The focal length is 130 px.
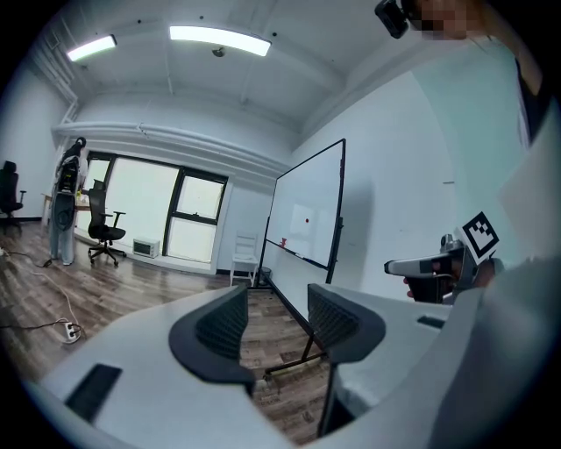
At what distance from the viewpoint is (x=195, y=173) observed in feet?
7.250

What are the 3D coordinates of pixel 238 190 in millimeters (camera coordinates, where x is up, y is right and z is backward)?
(558, -713, -2283)

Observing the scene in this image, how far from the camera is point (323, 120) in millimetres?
1967

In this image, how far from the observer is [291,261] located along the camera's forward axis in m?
1.748

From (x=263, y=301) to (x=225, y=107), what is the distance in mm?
3401

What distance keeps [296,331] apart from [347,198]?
1426 mm

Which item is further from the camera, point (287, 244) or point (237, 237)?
point (237, 237)

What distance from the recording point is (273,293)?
1.927 metres

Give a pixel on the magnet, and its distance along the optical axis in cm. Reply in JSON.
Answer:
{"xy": [308, 219], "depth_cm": 104.8}

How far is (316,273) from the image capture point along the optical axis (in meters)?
1.265

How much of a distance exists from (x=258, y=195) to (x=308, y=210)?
1522 millimetres

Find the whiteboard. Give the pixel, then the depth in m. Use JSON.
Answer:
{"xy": [303, 198], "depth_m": 1.184}

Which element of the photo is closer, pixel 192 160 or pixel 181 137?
pixel 181 137

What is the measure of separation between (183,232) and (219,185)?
3.715 feet

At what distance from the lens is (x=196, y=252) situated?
2268mm

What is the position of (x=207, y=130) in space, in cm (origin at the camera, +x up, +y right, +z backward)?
(160.5, -124.8, -188.6)

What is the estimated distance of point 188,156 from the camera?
6.309ft

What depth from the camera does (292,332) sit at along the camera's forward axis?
1129 millimetres
